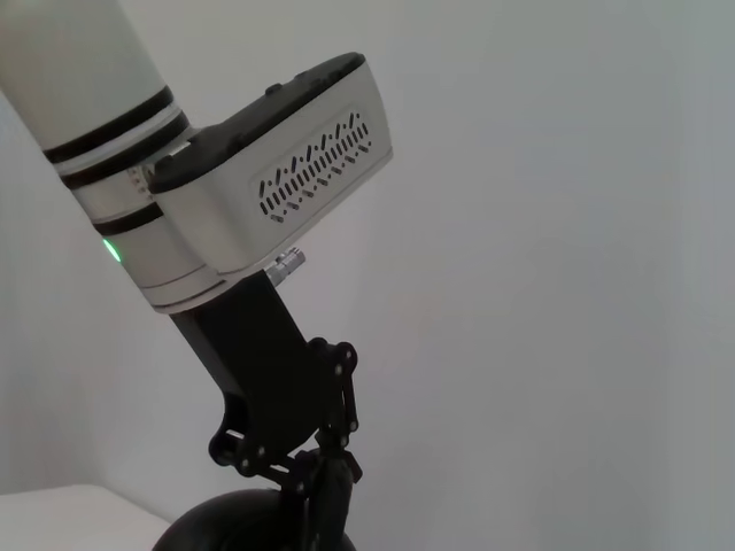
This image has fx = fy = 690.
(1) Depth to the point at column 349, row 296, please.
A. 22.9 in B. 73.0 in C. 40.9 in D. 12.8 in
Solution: A.
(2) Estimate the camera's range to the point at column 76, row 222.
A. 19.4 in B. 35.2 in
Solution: B.
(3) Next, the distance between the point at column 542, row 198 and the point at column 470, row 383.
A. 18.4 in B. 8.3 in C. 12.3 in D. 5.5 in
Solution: D.
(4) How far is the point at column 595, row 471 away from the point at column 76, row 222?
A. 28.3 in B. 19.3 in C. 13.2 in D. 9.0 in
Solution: A.
